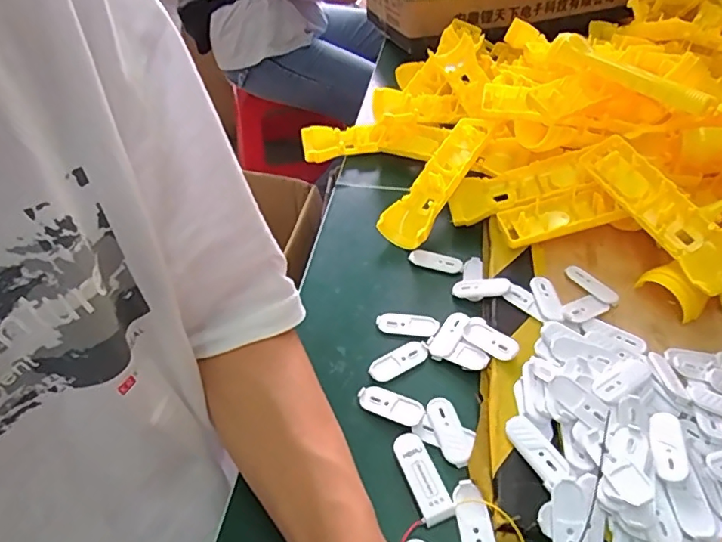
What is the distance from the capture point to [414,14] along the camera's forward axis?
0.720 metres

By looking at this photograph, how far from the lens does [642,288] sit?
428 millimetres

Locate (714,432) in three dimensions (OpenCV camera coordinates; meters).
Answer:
(0.231, 0.105, 0.325)

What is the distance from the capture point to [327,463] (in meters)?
0.282

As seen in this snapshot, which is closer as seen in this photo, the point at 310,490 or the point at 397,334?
the point at 310,490

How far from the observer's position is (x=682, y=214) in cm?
41.0

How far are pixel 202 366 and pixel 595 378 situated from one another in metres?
0.266

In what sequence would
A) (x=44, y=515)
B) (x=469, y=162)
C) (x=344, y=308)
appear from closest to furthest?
1. (x=44, y=515)
2. (x=344, y=308)
3. (x=469, y=162)

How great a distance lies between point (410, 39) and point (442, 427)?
1.927 feet

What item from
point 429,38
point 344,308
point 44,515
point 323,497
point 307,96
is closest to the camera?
point 323,497

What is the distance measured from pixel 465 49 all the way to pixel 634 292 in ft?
1.161

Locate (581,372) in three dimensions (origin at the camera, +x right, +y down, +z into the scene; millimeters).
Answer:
(154, 70, 353)

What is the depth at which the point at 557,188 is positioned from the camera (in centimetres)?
48.1

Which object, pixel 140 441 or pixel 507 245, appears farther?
pixel 507 245

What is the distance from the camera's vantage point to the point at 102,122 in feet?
0.769

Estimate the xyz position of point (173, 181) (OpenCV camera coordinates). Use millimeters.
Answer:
(-98, -47, 278)

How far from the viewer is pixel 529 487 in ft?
1.032

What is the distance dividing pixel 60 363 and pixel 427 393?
0.760 ft

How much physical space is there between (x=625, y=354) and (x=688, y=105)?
23.0 cm

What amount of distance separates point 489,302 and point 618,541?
0.192m

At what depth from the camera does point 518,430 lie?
337 mm

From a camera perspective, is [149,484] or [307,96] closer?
[149,484]

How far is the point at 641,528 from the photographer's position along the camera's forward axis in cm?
28.1
